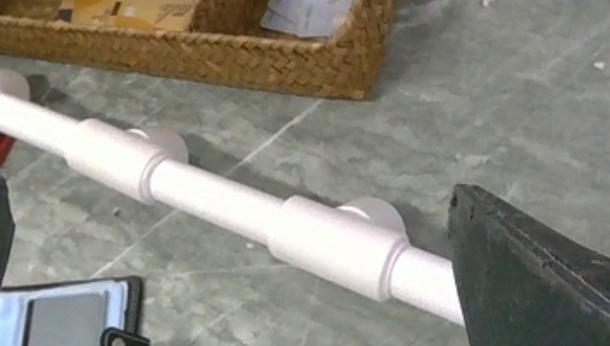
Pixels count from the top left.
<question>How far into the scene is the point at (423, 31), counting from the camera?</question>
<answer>about 0.457 m</answer>
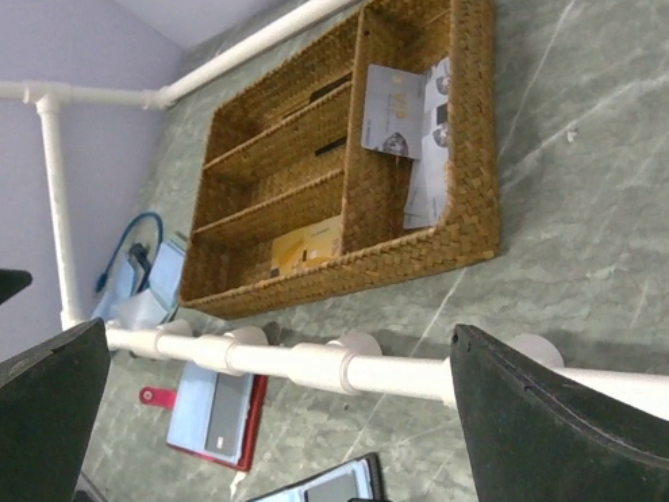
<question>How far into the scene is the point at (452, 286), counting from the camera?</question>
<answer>about 0.445 m</answer>
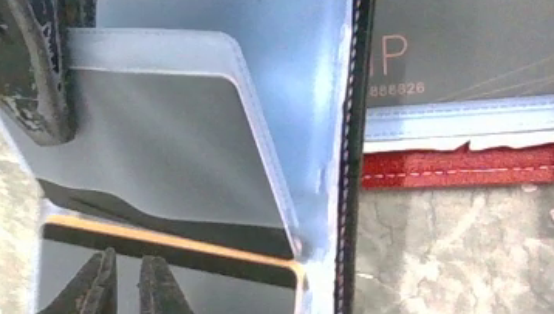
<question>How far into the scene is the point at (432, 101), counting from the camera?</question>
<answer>about 0.179 m</answer>
